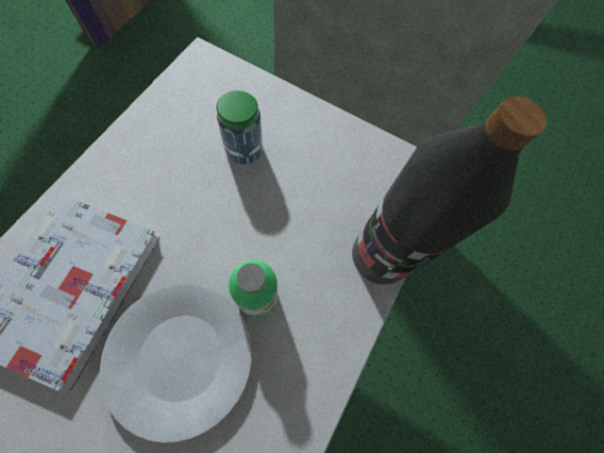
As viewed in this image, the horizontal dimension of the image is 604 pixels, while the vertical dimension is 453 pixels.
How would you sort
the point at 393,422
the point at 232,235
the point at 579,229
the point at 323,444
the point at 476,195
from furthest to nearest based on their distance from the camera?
1. the point at 579,229
2. the point at 393,422
3. the point at 232,235
4. the point at 323,444
5. the point at 476,195

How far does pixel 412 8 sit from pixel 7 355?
2.812 ft

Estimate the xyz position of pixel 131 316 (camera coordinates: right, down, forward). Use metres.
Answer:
(-0.216, 0.114, 0.434)

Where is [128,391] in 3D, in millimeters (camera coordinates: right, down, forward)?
(-207, 197, 409)

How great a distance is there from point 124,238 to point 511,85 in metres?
1.679

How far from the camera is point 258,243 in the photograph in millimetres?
497

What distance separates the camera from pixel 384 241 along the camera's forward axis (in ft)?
1.211

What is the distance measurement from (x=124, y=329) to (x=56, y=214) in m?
0.187

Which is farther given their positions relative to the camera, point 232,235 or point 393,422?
point 393,422

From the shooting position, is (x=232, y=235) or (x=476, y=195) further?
(x=232, y=235)

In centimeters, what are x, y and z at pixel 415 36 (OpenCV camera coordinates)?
(24.0, -40.1, 72.2)

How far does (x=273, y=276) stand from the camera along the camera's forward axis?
39.1 cm

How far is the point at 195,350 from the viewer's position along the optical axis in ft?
1.431

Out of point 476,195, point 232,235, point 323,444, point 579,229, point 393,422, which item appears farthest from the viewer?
point 579,229

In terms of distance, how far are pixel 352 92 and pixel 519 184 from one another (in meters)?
0.821

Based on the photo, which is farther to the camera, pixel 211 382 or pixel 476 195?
pixel 211 382

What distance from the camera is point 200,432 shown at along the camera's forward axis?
1.286 ft

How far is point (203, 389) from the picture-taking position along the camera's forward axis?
42.1cm

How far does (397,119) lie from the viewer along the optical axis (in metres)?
0.939

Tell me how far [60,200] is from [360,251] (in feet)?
1.369

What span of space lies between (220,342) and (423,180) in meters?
0.322

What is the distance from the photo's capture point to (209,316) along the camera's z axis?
0.449m

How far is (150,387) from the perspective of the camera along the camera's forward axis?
1.371 ft
